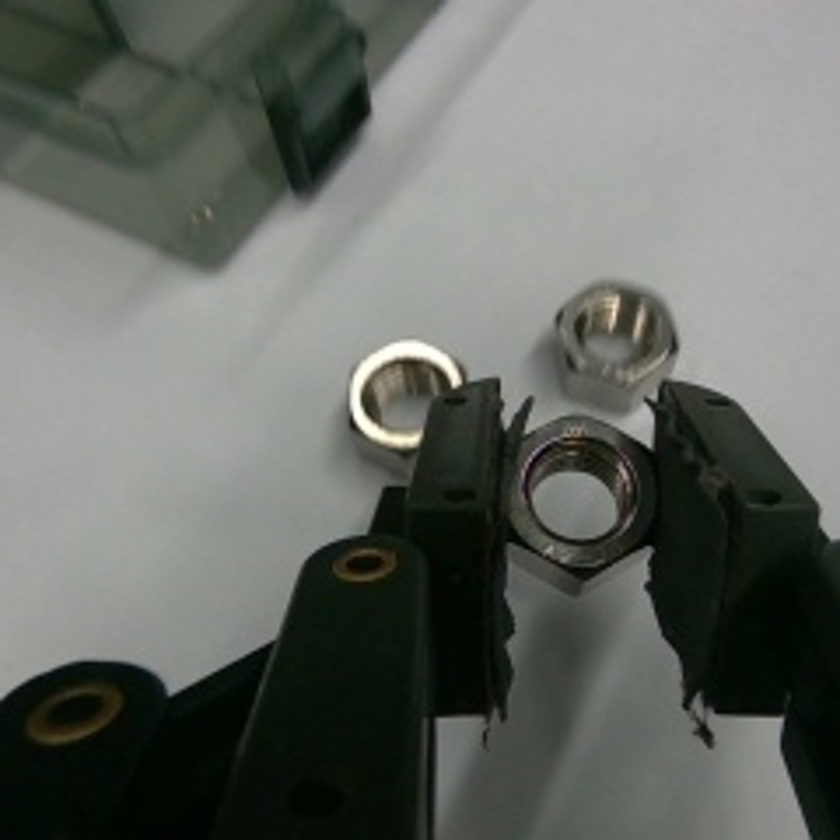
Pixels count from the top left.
- How wide is the nut at [614, 316], for grasping purposes?
- 2.0 cm
- I'd like the distance from the camera to the nut at [614, 316].
- 14.1 cm
